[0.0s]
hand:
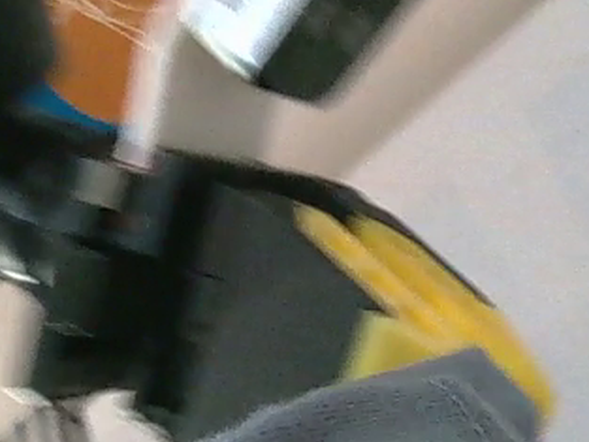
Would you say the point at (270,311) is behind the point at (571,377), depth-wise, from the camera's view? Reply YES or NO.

NO

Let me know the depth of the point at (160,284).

16.7cm

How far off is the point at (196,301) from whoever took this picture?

16.4cm

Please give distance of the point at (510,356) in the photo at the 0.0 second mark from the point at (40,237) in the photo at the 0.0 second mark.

12.0cm

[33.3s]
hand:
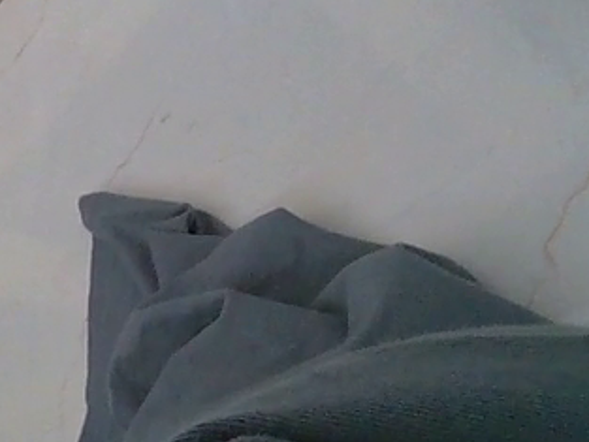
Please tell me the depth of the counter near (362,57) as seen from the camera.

37.3cm

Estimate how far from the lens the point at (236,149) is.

40.2cm

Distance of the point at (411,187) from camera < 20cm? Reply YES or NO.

NO

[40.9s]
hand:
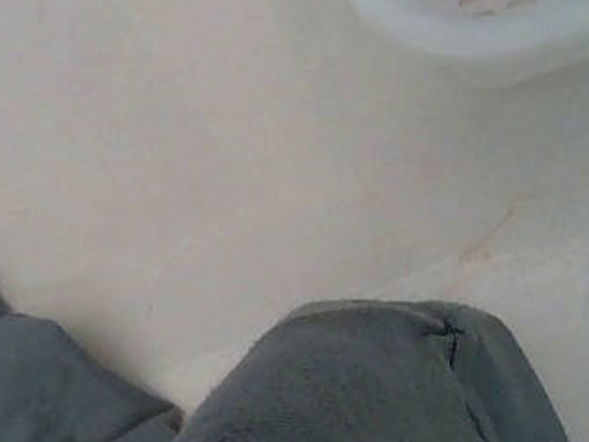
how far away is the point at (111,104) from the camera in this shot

34.6cm

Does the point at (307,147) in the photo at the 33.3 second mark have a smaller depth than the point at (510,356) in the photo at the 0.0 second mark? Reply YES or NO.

NO

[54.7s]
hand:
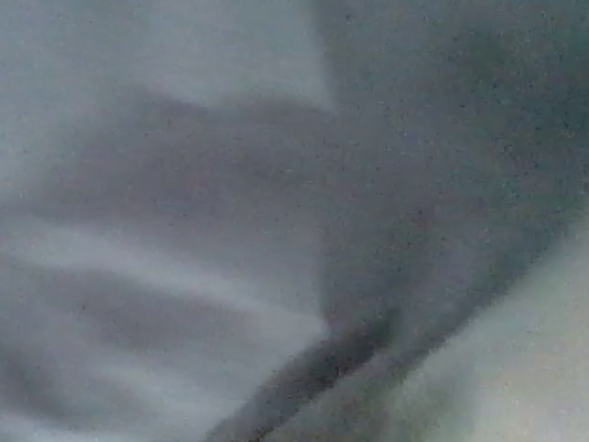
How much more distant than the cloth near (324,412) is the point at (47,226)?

3.2cm

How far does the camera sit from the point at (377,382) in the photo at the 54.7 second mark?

12.7cm

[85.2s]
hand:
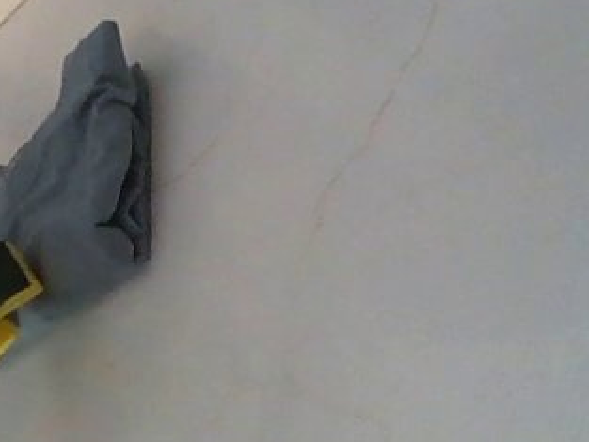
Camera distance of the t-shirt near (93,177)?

44.7cm

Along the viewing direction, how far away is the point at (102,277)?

46.4cm

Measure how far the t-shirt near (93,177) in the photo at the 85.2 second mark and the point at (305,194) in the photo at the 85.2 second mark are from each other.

14.6cm

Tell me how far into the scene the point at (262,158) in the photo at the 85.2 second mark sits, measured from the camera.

41.0cm

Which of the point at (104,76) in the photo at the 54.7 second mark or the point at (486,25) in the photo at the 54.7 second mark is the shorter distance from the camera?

the point at (486,25) in the photo at the 54.7 second mark

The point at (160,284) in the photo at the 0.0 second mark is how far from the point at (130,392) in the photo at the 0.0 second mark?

2.9cm

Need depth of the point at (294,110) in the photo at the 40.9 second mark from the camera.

32.8cm

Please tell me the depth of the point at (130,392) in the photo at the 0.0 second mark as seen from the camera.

17.4cm

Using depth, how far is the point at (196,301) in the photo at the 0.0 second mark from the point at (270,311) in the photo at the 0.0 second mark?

2.1cm

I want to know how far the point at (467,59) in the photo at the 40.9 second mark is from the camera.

21.0cm

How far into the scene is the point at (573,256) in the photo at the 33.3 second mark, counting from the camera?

29.6cm

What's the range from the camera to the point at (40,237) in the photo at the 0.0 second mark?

19.3cm

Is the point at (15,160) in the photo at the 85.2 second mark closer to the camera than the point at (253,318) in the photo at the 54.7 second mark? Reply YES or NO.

NO

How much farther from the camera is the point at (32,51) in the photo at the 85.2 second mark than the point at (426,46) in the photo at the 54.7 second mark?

56.2cm

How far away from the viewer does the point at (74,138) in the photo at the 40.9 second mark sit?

34.5cm

